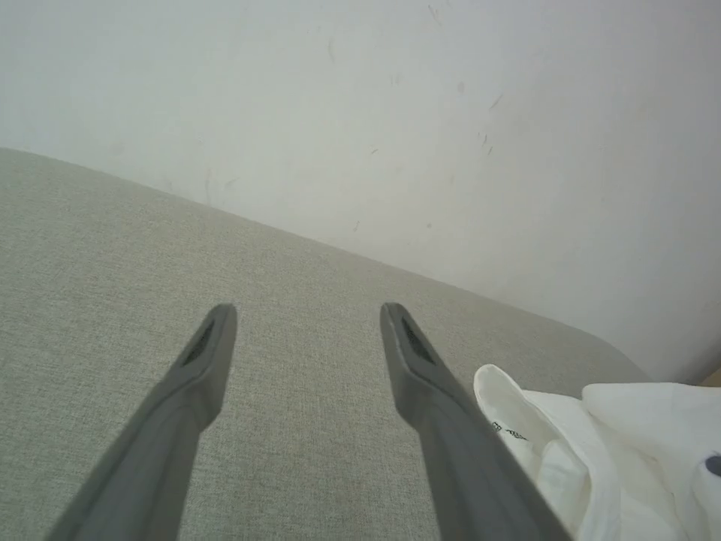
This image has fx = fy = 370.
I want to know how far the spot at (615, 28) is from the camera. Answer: 53.9 centimeters
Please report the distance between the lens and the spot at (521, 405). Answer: 29.5 centimeters
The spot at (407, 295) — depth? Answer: 43.8 centimeters
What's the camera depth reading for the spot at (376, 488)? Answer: 22.6 centimeters
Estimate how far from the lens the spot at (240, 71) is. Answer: 49.7 centimeters
